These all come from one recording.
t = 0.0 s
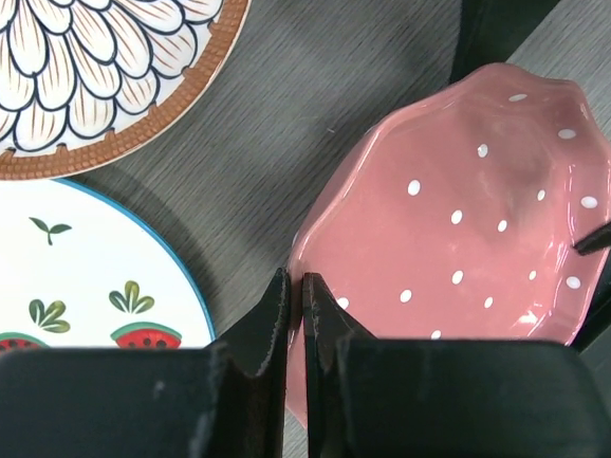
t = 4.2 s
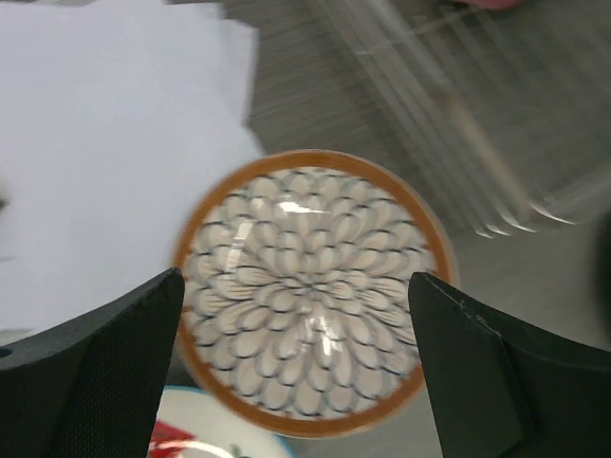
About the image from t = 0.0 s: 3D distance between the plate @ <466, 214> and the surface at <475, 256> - 23 mm.
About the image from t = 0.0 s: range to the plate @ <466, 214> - 186 mm.
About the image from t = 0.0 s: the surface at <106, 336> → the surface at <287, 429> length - 119 mm.
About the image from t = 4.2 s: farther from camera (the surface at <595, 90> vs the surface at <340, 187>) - The surface at <595, 90>.
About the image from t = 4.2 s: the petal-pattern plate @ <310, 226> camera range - 333 mm.
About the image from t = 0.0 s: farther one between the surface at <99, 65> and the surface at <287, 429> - The surface at <287, 429>.
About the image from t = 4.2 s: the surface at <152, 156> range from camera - 342 mm.
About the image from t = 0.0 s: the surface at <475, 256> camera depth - 195 mm.
